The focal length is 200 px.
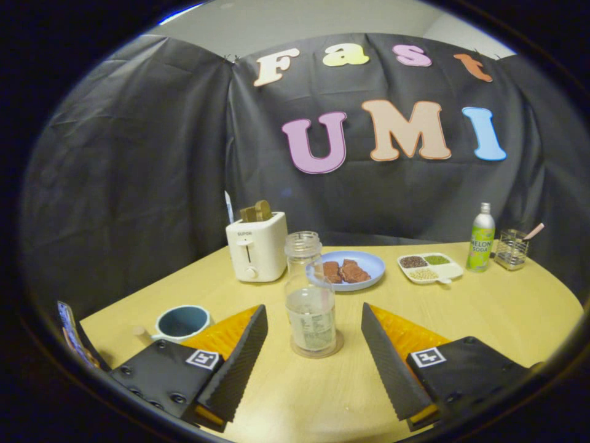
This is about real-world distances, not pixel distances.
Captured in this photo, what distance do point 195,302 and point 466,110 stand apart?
1.238 metres

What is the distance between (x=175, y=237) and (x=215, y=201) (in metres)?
0.323

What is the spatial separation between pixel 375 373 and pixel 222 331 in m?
0.215

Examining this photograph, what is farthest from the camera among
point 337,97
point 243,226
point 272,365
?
point 337,97

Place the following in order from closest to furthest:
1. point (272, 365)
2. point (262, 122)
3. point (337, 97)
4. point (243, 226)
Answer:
1. point (272, 365)
2. point (243, 226)
3. point (337, 97)
4. point (262, 122)

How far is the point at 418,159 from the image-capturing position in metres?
0.654

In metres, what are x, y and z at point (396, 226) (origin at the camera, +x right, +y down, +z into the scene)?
(0.411, 0.019, 0.751)

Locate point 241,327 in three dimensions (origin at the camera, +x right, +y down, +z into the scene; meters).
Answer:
(-0.035, 0.074, 0.107)

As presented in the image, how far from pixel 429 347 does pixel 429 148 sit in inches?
32.73

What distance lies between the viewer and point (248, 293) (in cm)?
44.0

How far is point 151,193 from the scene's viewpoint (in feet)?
2.087

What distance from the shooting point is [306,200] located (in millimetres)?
915

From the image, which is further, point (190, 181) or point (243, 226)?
point (190, 181)

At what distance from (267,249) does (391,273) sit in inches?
12.37

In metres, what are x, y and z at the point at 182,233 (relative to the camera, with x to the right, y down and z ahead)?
(-0.486, 0.052, 0.766)

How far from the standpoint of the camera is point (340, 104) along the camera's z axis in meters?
0.758

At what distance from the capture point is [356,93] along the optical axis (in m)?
0.711

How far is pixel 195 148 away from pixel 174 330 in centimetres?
93.1

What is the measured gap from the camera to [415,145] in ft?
2.116

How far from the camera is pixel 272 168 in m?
0.974

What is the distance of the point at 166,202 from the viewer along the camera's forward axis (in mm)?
703

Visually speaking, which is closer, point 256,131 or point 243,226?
point 243,226
